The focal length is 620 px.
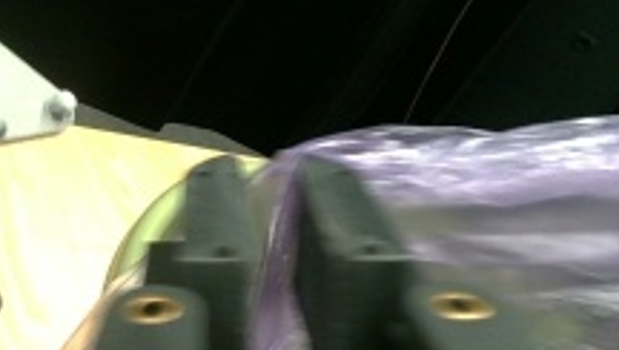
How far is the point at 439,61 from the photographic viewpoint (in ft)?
5.290

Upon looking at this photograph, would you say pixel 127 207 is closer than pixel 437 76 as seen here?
Yes

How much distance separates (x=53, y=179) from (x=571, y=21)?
4.386 feet

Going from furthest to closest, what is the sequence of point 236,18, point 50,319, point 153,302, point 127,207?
point 236,18 → point 127,207 → point 50,319 → point 153,302

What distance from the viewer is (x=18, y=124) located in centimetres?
12.0

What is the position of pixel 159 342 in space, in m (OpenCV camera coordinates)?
(-0.015, 0.017, 0.062)

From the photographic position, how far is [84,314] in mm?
386

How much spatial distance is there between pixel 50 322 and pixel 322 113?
1312mm

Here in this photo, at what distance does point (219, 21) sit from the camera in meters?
1.428

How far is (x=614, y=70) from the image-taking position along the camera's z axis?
1.445m

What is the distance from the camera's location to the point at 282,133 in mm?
1713

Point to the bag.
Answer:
(611,190)

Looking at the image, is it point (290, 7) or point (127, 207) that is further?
point (290, 7)

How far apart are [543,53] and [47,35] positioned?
44.57 inches

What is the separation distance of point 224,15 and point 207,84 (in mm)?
188

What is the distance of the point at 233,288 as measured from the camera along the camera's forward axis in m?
0.074

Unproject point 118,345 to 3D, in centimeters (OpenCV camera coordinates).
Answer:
(-1.9, 1.7, 6.1)

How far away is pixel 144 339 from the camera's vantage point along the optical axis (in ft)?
0.202
